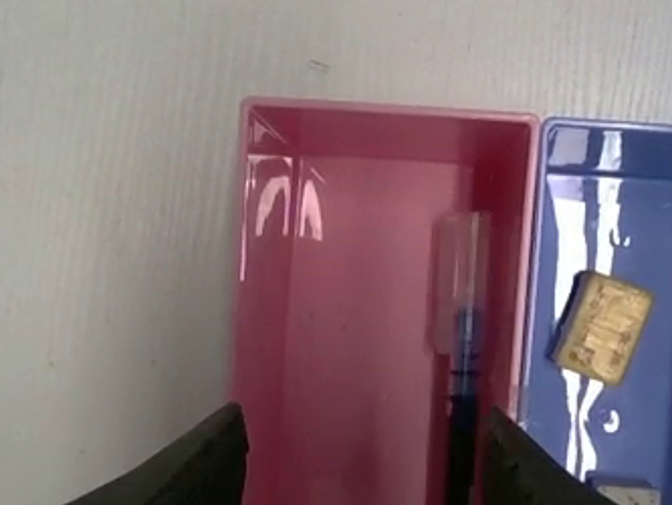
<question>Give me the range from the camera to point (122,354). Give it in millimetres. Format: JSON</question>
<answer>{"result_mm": 278}</answer>
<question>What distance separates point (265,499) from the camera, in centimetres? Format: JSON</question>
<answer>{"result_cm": 25}</answer>
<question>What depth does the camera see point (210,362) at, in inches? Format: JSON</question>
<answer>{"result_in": 11}</answer>
